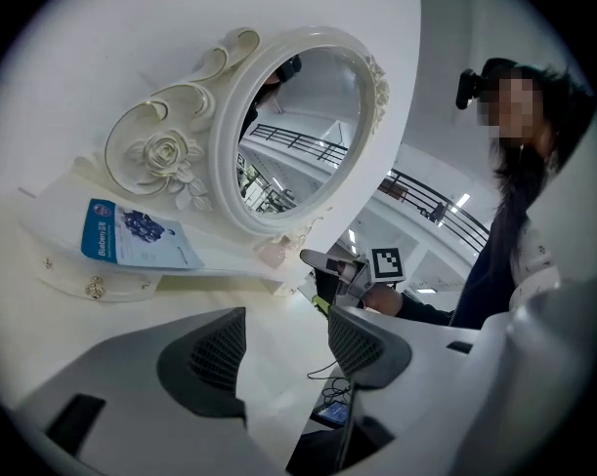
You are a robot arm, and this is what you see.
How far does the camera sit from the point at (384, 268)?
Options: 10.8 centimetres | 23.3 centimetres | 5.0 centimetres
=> 23.3 centimetres
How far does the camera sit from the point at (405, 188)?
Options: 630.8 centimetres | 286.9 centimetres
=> 286.9 centimetres
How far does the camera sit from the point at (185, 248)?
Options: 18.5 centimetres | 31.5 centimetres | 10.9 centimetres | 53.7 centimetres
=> 18.5 centimetres
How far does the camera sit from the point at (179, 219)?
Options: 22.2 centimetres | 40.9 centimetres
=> 22.2 centimetres
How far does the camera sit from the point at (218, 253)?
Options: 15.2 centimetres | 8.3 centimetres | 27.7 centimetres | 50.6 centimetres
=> 27.7 centimetres
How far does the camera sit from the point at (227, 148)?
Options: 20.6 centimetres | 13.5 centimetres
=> 20.6 centimetres
